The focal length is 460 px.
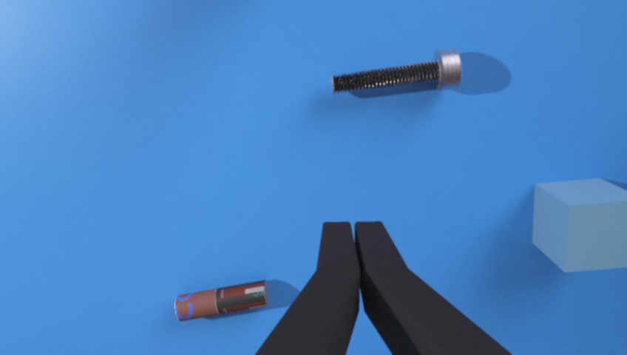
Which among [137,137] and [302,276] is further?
[302,276]

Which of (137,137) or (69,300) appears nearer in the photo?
(137,137)

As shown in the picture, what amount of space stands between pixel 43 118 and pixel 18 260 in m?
0.083

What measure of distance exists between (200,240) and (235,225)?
0.071 ft

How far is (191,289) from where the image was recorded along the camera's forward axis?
10.37 inches

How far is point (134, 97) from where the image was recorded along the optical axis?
0.233 m

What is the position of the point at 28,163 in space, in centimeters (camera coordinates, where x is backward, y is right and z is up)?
(-24.2, -14.8, 0.7)

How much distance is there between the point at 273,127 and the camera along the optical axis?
23.8cm

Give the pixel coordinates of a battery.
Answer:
(222, 300)

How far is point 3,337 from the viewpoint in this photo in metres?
0.271

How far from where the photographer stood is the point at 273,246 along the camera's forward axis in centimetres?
25.6

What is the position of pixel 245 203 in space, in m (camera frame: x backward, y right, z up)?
(-0.249, -0.037, -0.014)

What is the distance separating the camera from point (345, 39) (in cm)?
22.6

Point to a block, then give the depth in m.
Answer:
(581, 224), 0.217 m

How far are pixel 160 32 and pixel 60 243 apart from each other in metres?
0.128

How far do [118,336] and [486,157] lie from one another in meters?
0.230

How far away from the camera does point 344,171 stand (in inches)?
9.62

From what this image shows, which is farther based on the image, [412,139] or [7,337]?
[7,337]

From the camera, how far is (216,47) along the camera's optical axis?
0.226m

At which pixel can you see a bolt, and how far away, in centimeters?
(435, 71), 21.7 centimeters
